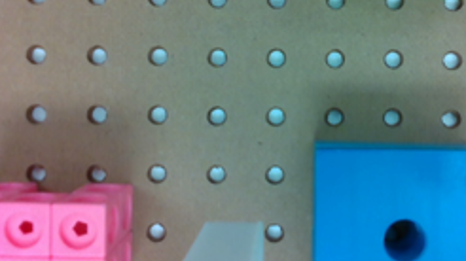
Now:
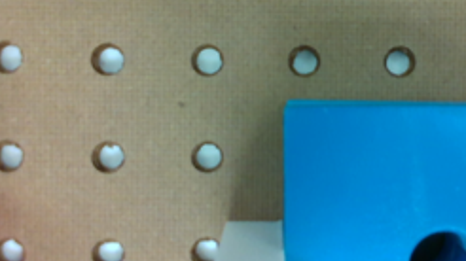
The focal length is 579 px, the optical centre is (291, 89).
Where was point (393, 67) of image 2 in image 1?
[388, 120]
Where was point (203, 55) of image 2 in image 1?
[272, 113]
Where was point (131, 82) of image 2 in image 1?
[230, 129]
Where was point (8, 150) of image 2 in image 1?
[157, 169]
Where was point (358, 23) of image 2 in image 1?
[367, 94]
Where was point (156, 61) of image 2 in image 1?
[245, 117]
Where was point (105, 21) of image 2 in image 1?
[215, 93]
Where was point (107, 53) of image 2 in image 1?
[215, 112]
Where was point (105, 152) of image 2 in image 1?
[213, 171]
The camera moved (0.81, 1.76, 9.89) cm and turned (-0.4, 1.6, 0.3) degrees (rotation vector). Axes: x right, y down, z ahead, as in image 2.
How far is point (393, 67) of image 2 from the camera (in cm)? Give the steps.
Match in image 1: (388, 120)
Lens distortion: small
Without the rotation = (388, 120) rotated by (0.4, -1.6, -0.3) degrees = (372, 115)
Parallax in y = 115 − 67 = 48 px
Pixels from centre = 115 − 89 = 26 px
Depth = (focal length × move down − pixels from centre × move ahead) / parallax = (579 × 1.76 − 26 × 9.89) / 48 = (1019.04 − 257.14) / 48 = 761.9 / 48 = 15.9 cm
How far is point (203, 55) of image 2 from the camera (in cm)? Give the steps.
Match in image 1: (272, 113)
Lens distortion: small
Without the rotation = (272, 113) rotated by (0.4, -1.6, -0.3) degrees = (256, 109)
Parallax in y = 109 − 55 = 54 px
Pixels from centre = 109 − 89 = 20 px
Depth = (focal length × move down − pixels from centre × move ahead) / parallax = (579 × 1.76 − 20 × 9.89) / 54 = (1019.04 − 197.8) / 54 = 821.24 / 54 = 15.2 cm
